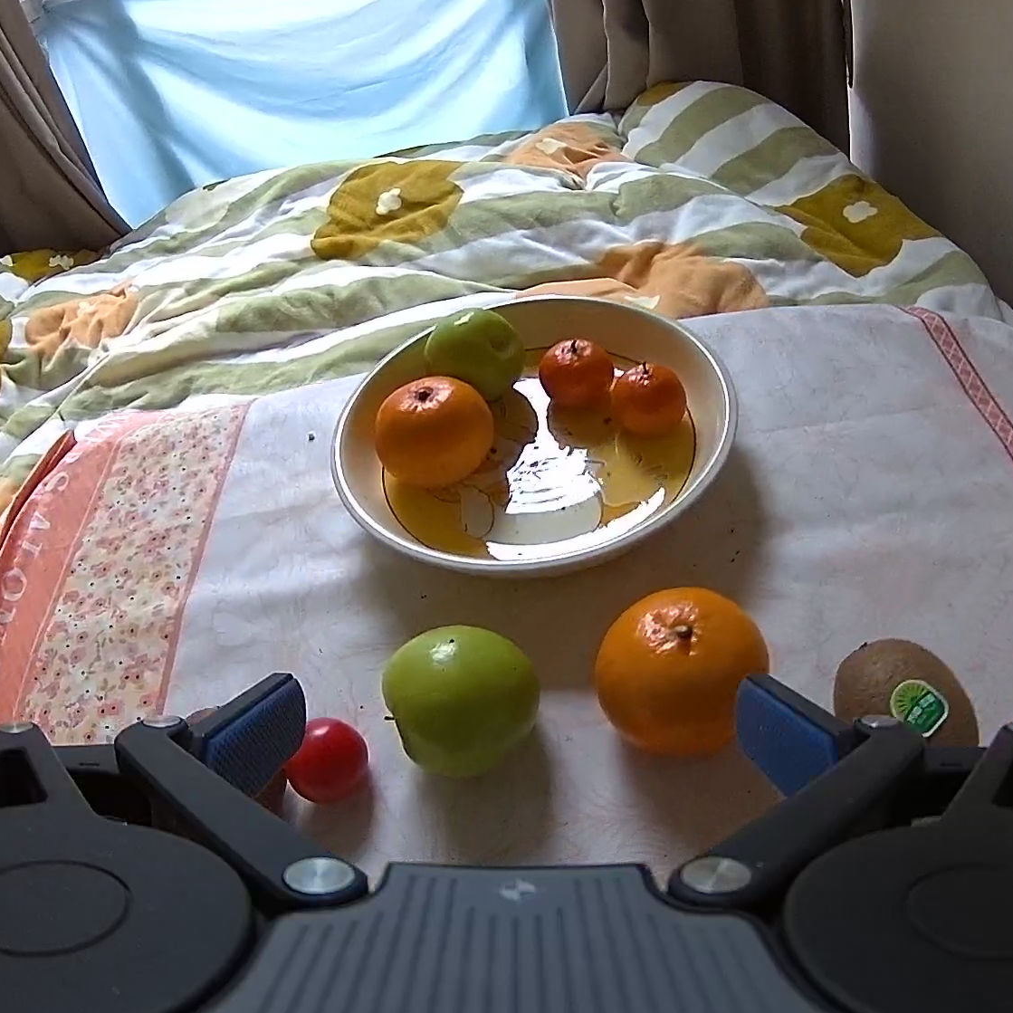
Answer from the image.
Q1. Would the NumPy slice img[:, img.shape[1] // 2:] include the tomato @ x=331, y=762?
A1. no

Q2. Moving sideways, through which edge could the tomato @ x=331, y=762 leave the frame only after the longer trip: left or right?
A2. right

